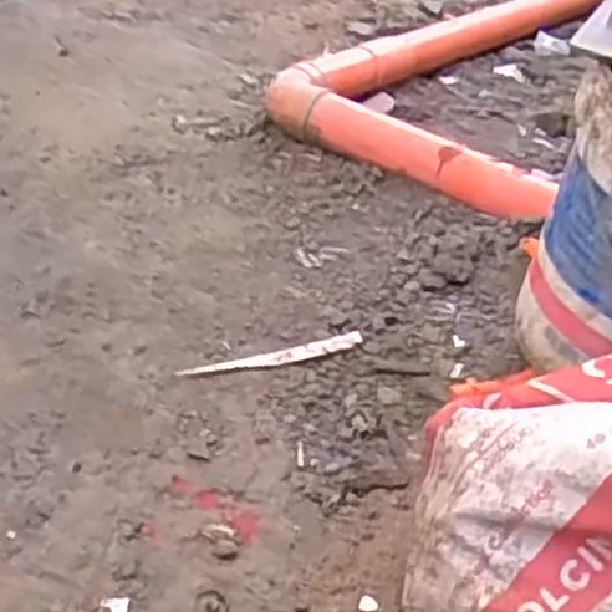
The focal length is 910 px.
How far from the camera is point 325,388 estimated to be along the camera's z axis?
101.3cm

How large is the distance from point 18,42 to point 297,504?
1.359m

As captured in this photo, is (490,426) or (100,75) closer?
(490,426)

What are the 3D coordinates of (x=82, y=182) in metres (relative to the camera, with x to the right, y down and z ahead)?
(-0.337, -0.186, 1.370)

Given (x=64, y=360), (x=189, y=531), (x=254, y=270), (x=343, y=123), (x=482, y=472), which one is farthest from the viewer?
(x=343, y=123)

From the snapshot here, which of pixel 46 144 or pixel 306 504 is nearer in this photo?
pixel 306 504

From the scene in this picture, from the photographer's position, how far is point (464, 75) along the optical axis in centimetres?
182.1

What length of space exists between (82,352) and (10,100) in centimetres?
75.2

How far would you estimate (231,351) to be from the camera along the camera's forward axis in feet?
3.428

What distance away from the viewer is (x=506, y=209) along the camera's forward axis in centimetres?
132.2

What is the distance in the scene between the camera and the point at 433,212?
1.296m

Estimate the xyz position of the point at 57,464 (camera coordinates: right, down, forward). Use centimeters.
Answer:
(-24.4, 15.6, 87.7)

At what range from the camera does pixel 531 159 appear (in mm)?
1552

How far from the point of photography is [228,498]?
2.835 feet

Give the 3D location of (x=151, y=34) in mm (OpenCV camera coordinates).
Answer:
(-337, -588, 1994)

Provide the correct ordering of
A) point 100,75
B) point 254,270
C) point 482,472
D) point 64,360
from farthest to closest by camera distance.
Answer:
point 100,75
point 254,270
point 64,360
point 482,472

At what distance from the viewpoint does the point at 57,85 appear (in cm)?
167.3

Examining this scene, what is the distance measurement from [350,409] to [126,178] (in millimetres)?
606

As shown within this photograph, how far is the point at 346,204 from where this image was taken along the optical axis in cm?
133.1

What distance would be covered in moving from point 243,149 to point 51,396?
656mm

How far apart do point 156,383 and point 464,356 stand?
0.358 meters

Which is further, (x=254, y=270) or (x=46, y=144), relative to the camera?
(x=46, y=144)

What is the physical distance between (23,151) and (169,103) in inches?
13.20
